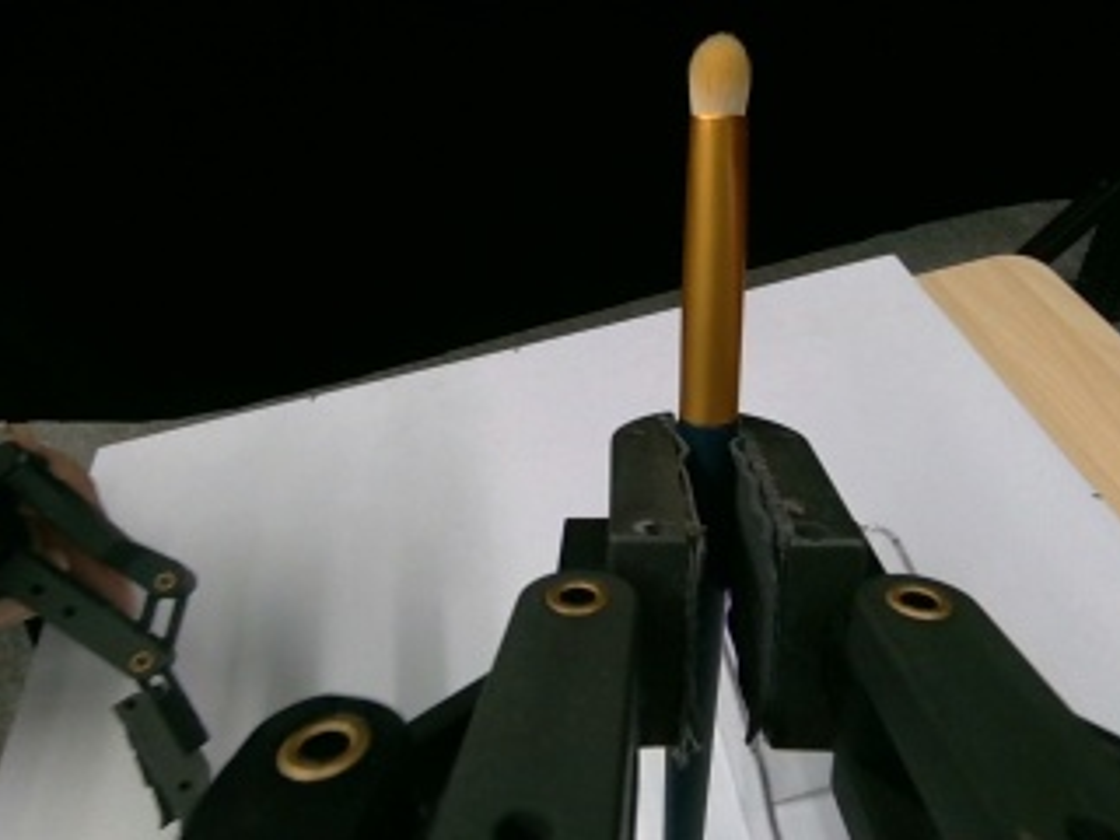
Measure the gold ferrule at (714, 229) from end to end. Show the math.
Physical size ≈ 3.6 cm
Edge pixels: (709, 425), (717, 117)
Apparent size = √((717 − 709)² + (425 − 117)²) = 308 px
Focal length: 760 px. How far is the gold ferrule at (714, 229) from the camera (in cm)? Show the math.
Depth = focal length × physical size / apparent size = 760 × 3.6 / 308 = 8.9 cm
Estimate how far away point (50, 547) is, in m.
0.22
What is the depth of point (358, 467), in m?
0.41
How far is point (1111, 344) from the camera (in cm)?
45.0
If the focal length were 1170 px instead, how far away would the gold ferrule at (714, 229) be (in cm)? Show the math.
Depth = focal length × physical size / apparent size = 1170 × 3.6 / 308 = 13.7 cm
